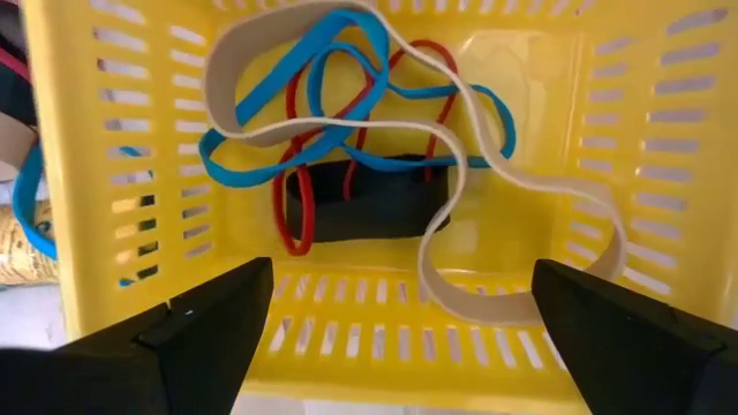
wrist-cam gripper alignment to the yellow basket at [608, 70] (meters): right: 0.074, up: 0.055
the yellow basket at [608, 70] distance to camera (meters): 0.131
